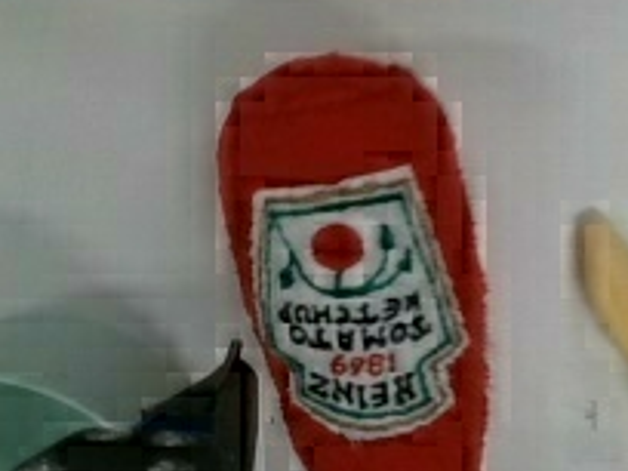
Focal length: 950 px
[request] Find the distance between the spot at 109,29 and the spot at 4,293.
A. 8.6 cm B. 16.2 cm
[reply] A.
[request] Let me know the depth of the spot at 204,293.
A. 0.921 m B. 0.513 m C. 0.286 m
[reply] C.
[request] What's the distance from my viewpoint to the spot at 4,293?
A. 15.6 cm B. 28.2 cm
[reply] B.
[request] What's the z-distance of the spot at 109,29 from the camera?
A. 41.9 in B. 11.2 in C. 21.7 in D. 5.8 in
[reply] B.
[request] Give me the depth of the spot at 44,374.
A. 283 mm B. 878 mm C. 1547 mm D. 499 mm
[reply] A.
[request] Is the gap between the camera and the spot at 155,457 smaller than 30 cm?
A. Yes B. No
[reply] A.
